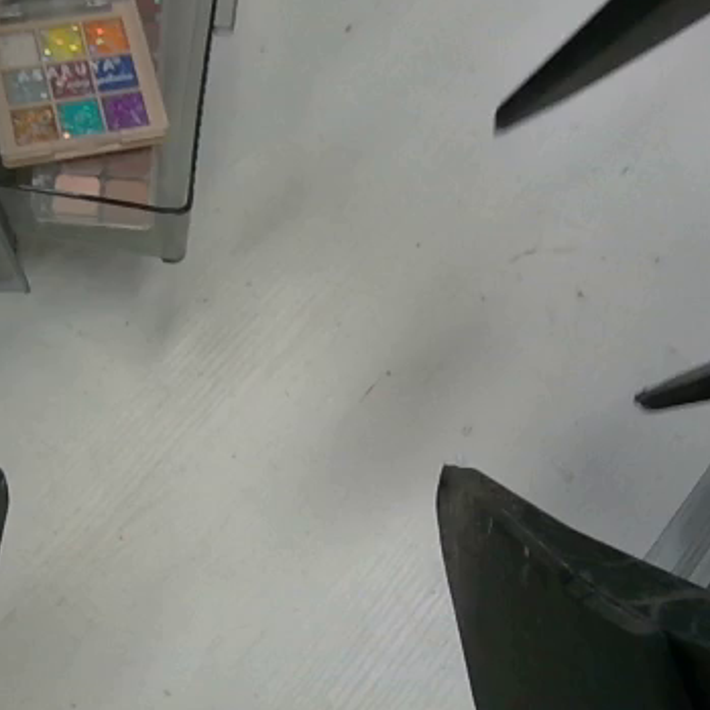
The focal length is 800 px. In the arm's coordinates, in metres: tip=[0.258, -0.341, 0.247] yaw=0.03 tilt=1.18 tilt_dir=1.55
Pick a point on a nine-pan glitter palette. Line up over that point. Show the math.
Nine-pan glitter palette: pixel (68, 70)
Where the gripper would land: (175, 570)
Offset right in the image ≈ -0.055 m
Offset up in the image ≈ 0.202 m
Image right, in the arm's axes = (cos(yaw), sin(yaw)) = (cos(0.03), sin(0.03)) = (1.000, 0.030)
Image up, in the arm's axes = (-sin(yaw), cos(yaw)) = (-0.030, 1.000)
Move = offset right × image right + offset up × image up = -0.055 × (1.000, 0.030) + 0.202 × (-0.030, 1.000) = (-0.061, 0.200) m
New position = tip + move = (0.258, -0.341) + (-0.061, 0.200) = (0.197, -0.141) m
Distance to move = √((-0.061)² + 0.200²) = 0.209 m
Already lined up (within 0.02 m)? 0.209 ≥ 0.02, so no
